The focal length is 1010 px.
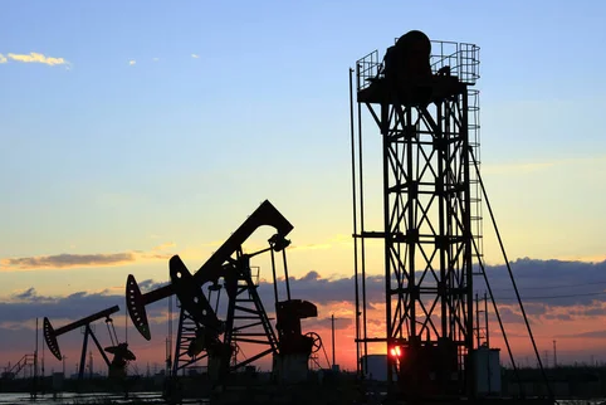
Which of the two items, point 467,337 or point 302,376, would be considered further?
point 302,376

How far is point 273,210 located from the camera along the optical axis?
54.1 metres

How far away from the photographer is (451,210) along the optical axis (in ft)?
125

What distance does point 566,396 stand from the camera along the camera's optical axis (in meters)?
57.7

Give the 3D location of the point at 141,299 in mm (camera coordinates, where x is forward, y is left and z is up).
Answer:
(57393, 9216, -5561)

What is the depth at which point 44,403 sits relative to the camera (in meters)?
63.3

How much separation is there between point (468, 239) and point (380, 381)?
3972cm

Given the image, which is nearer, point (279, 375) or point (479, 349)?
point (479, 349)

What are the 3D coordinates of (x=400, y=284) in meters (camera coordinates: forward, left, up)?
(37.31, -3.63, -3.06)

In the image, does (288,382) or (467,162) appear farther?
(288,382)

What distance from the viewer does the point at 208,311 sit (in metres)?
55.2

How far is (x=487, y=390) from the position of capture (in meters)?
36.5

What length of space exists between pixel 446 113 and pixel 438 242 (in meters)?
4.93

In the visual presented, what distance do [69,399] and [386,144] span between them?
42.4 metres

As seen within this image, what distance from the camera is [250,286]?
54977 millimetres

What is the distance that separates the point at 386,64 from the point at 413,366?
449 inches

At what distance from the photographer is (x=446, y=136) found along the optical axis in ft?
126

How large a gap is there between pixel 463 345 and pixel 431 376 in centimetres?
195

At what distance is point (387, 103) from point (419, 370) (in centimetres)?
1003

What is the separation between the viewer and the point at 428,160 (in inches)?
1503

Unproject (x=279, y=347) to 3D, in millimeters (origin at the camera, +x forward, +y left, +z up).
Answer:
(53466, 1239, -7739)
